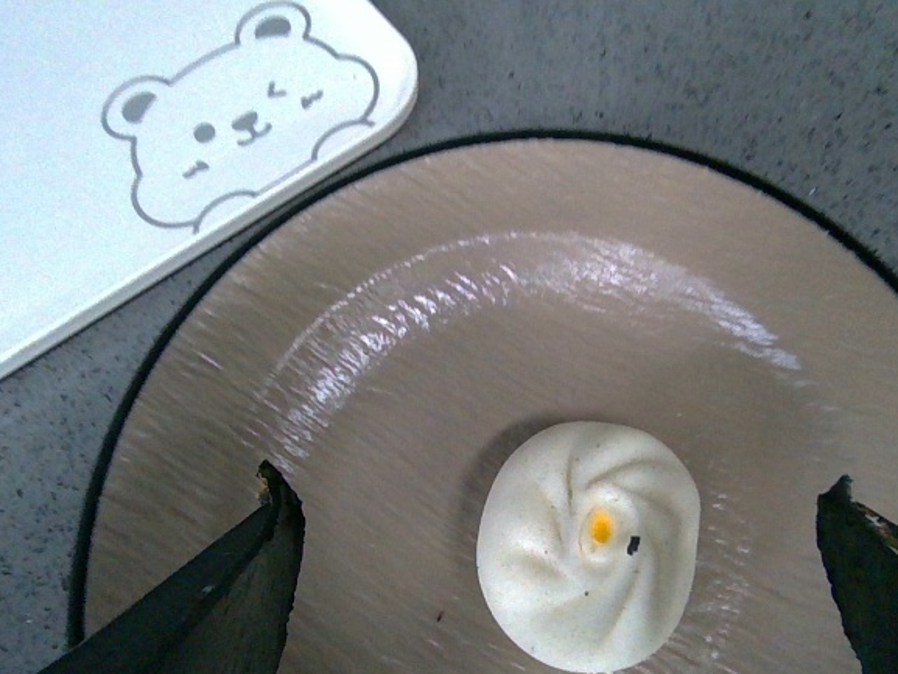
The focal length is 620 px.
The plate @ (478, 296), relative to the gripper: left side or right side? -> left
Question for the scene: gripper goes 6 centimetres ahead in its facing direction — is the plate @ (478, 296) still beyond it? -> yep
